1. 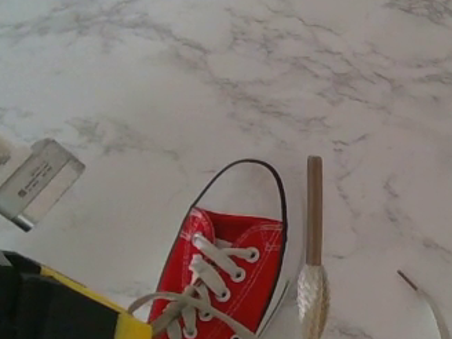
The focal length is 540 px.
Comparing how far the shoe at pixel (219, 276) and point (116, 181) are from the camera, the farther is point (116, 181).
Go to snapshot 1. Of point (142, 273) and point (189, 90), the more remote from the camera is point (189, 90).
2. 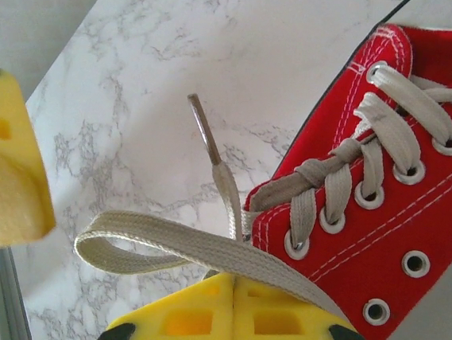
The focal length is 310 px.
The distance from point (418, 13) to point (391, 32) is 1.1 centimetres.
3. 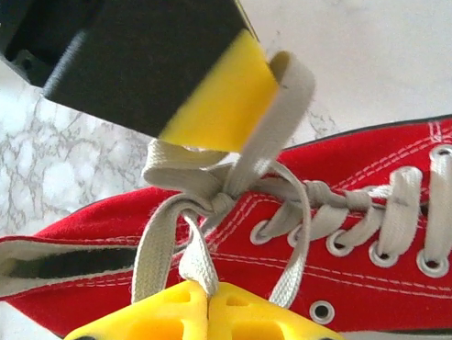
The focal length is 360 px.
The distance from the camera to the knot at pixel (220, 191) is 11.7 centimetres.
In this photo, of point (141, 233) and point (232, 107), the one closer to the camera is point (232, 107).
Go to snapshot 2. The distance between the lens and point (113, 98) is 32.6 centimetres.
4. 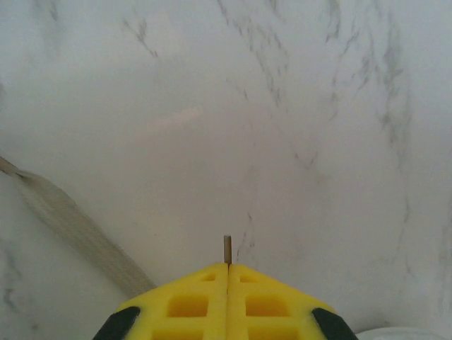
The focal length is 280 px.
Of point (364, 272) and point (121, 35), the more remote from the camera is point (364, 272).
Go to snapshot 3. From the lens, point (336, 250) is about 12.7 centimetres away.
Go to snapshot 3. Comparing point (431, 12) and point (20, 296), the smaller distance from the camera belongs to point (20, 296).
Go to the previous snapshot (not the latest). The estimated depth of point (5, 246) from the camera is 12.0 centimetres.
